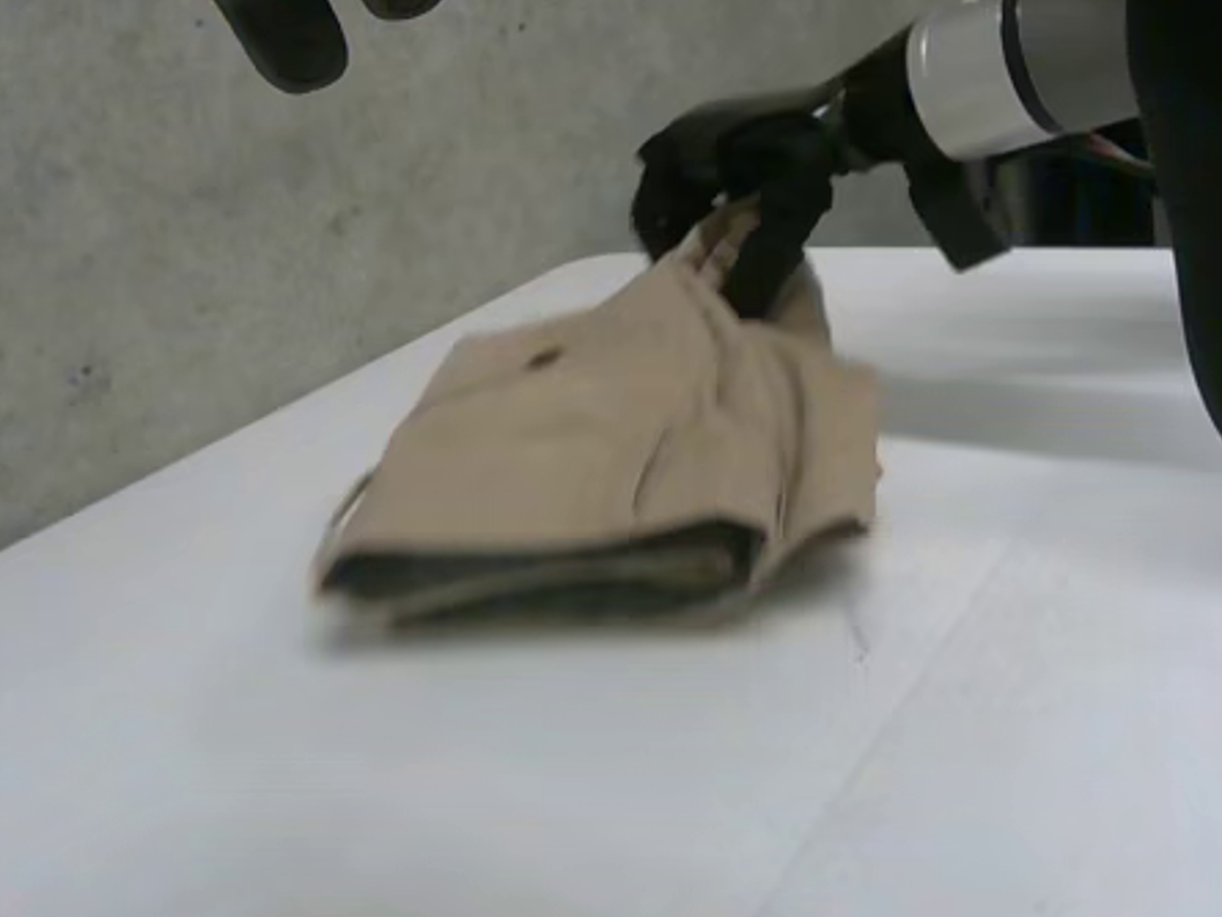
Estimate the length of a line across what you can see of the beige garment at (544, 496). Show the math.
Actual span ≈ 22.8 cm
Edges: (340, 597), (830, 355)
Span in the image = √((830 - 340)² + (597 - 355)²) = 547 px
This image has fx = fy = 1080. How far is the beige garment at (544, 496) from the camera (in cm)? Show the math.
Distance from the camera = focal length · actual span / span in the image = 1080 · 22.8 / 547 = 45.0 cm
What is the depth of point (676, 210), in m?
0.520
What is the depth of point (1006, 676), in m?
0.349
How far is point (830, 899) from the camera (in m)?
0.282
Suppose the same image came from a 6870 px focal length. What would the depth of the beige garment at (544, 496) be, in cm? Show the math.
Distance from the camera = focal length · actual span / span in the image = 6870 · 22.8 / 547 = 286.4 cm
